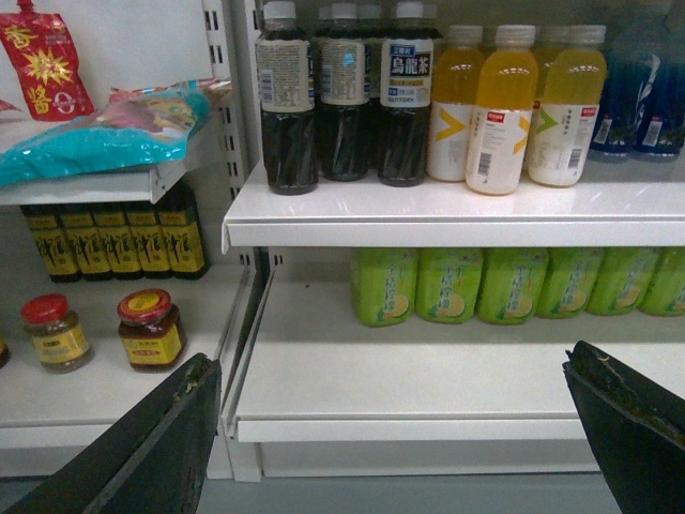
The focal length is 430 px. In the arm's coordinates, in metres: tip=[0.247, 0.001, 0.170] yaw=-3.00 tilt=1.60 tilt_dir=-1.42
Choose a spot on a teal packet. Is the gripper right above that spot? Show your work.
Teal packet: at (102, 134)
Spot straight below the gripper: below the image
Error right in the image ≈ -0.256 m
Error up in the image ≈ 0.360 m
Image right, in the arm's axes = (cos(yaw), sin(yaw)) = (cos(-3.00), sin(-3.00)) = (-0.990, -0.141)
Image up, in the arm's axes = (-sin(yaw), cos(yaw)) = (0.141, -0.990)
Move = error right × image right + error up × image up = -0.256 × (-0.990, -0.141) + 0.360 × (0.141, -0.990) = (0.304, -0.320) m
New position = tip + move = (0.247, 0.001) + (0.304, -0.320) = (0.551, -0.319) m
Length of the move = √(0.304² + (-0.320)²) = 0.441 m
Lined up (within 0.02 m)? 0.441 ≥ 0.02, so no
